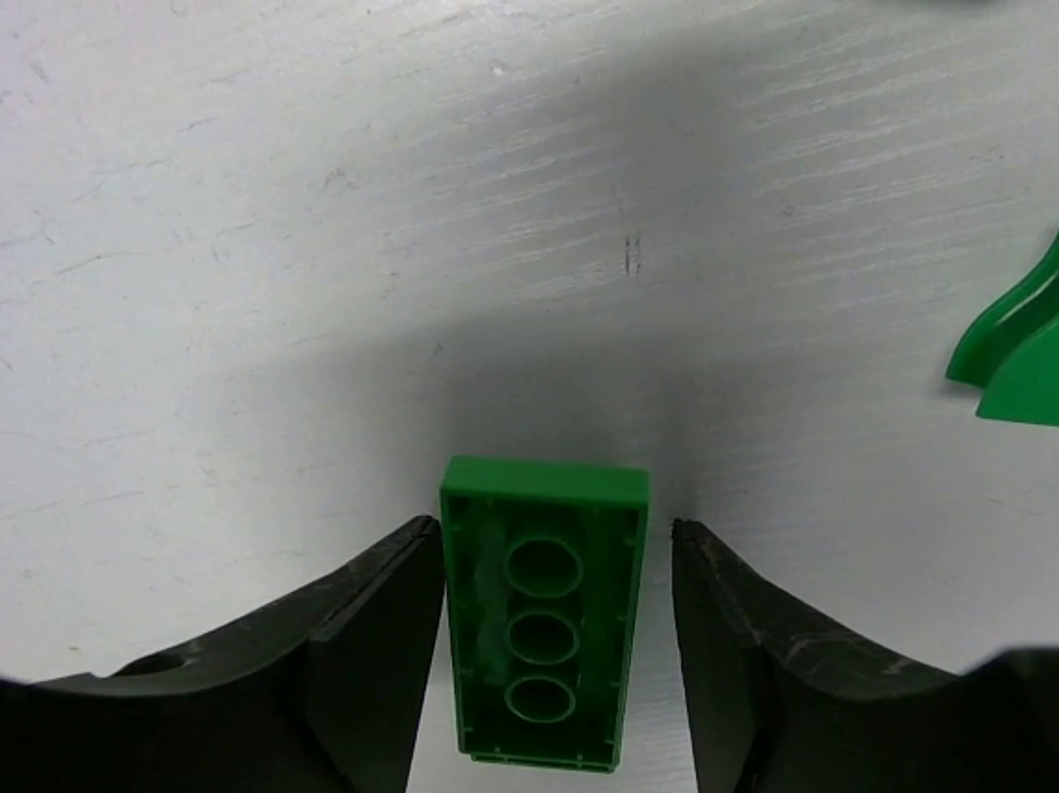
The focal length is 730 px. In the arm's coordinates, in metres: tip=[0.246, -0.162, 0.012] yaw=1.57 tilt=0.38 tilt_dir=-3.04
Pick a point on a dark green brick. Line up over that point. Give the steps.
Dark green brick: pixel (542, 615)
Where the gripper would land: (555, 535)
Error right in the picture ≈ 0.000 m
Error up in the picture ≈ 0.002 m
Picture right, in the arm's axes = (cos(yaw), sin(yaw)) = (cos(1.57), sin(1.57)) = (0.001, 1.000)
Picture up, in the arm's axes = (-sin(yaw), cos(yaw)) = (-1.000, 0.001)
Move = error right · picture right + error up · picture up = 0.000 · (0.001, 1.000) + 0.002 · (-1.000, 0.001) = (-0.002, 0.000) m
Goal = tip + move = (0.246, -0.162) + (-0.002, 0.000) = (0.244, -0.162) m
Distance to move = √((-0.002)² + 0.000²) = 0.002 m
Lined up before moving (within 0.02 m)? 0.002 < 0.02, so yes
